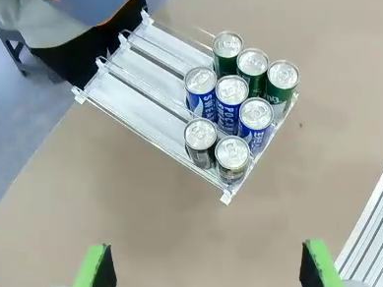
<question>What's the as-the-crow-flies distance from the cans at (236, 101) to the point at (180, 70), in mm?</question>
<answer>220 mm.</answer>
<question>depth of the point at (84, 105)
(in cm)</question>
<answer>71.1 cm.</answer>
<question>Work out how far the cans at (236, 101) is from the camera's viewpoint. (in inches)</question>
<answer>20.8 in.</answer>
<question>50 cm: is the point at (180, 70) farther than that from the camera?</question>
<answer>Yes.</answer>
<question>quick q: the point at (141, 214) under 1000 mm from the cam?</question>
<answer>Yes.</answer>
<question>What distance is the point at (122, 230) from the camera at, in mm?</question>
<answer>623 mm.</answer>
